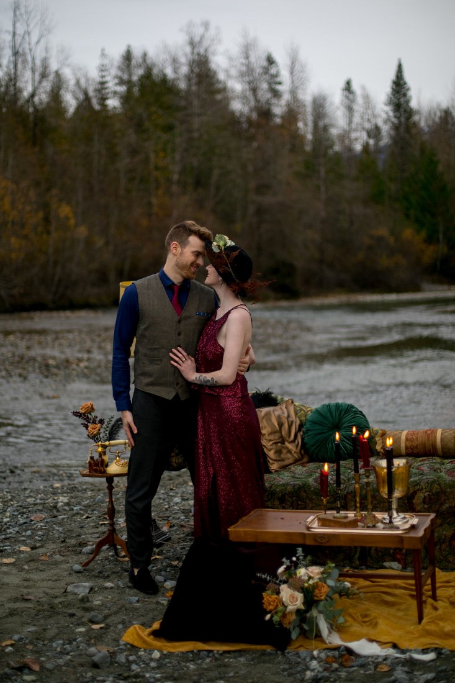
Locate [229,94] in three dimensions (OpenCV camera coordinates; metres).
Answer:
(0.14, -18.35, 56.50)

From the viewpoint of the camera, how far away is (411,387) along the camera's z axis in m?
15.2

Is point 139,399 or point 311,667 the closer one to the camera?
point 311,667

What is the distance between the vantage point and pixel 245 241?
53469 mm

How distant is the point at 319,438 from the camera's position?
19.5 feet

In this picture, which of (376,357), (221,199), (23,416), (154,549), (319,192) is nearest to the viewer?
(154,549)

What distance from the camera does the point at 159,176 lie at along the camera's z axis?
53062mm

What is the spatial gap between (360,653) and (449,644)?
447mm

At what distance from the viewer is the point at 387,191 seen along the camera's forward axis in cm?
7838

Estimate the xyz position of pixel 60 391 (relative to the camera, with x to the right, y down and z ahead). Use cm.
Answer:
(-327, 98, 1488)

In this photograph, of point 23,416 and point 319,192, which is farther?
point 319,192

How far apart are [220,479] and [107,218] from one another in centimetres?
4351

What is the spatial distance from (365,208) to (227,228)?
18.9 metres

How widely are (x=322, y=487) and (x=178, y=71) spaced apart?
5089 cm

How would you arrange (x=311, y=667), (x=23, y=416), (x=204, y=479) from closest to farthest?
(x=311, y=667), (x=204, y=479), (x=23, y=416)

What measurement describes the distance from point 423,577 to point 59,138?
168 ft

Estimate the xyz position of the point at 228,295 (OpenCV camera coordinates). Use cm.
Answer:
(0, -28, 470)

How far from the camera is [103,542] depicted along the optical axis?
17.4ft

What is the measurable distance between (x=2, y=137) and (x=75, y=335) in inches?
805

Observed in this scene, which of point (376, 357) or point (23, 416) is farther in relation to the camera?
point (376, 357)

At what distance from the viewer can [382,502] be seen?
201 inches

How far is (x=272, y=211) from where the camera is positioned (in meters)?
53.2

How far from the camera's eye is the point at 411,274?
2579 inches
